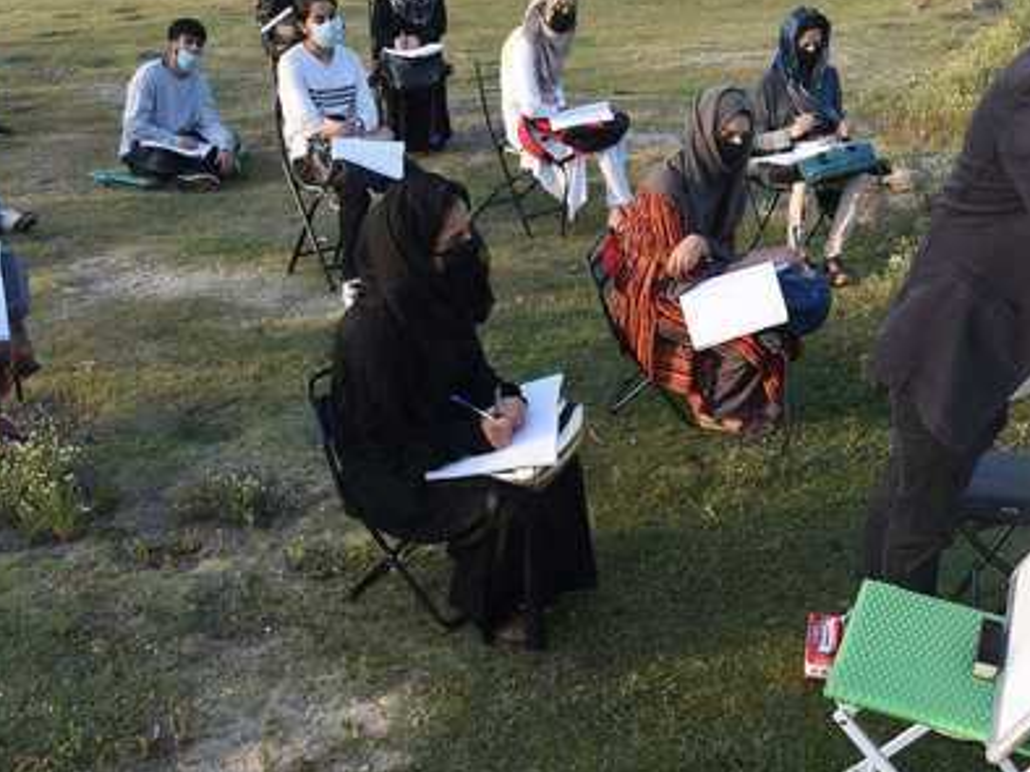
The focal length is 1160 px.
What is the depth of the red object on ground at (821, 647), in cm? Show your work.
Edges: (827, 612), (816, 681)
Actual size ≈ 19.4 cm
Size in pixels = √((827 - 816)² + (681 - 612)²) = 70 px
Distance = focal length × actual size / size in pixels = 1160 × 19.4 / 70 = 321.5 cm
